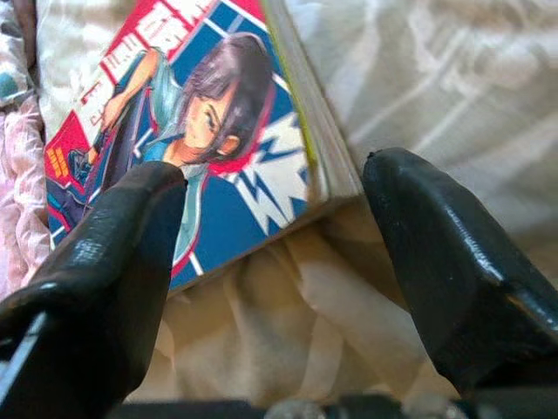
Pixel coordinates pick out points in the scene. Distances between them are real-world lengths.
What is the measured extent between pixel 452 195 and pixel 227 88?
0.094m

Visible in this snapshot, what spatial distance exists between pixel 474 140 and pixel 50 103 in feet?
1.391

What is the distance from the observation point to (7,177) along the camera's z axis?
350 millimetres

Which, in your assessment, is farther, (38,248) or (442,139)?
(38,248)

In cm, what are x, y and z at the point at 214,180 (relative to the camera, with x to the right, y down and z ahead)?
(-2.3, -1.0, 12.9)

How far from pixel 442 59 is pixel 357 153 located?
0.037 meters

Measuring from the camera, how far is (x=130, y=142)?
0.171 metres

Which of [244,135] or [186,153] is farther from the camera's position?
[186,153]

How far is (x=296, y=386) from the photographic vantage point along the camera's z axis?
0.116m

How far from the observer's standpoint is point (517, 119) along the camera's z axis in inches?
3.51

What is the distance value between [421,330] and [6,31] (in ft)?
1.897

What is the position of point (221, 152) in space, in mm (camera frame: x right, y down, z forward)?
(-20, -20, 129)

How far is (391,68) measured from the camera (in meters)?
0.111

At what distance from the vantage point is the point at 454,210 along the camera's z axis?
6.5cm

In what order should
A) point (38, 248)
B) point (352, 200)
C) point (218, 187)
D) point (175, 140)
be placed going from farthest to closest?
point (38, 248) > point (175, 140) > point (218, 187) > point (352, 200)

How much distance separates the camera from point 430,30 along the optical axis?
0.105 metres

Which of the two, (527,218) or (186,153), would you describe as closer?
(527,218)

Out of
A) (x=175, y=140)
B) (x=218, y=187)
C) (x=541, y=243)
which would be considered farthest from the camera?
(x=175, y=140)

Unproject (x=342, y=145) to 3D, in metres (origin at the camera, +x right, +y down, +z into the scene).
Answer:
(0.020, -0.019, 0.107)

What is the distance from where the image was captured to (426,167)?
0.079 metres

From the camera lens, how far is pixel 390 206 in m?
0.086

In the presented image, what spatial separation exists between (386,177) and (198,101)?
0.299 ft

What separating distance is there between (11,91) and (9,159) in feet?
0.346
